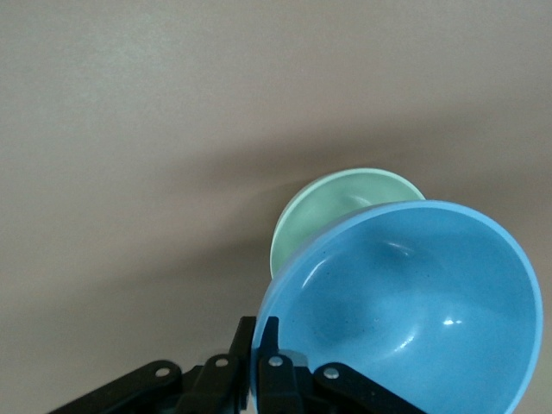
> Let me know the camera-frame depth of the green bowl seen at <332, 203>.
Approximately 0.277 m.
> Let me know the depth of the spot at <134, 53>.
Approximately 0.239 m.
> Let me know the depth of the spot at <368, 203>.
Approximately 0.281 m.
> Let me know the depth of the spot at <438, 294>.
Approximately 0.166 m.
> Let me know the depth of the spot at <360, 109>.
Approximately 0.280 m.
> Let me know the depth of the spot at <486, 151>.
Approximately 0.313 m.
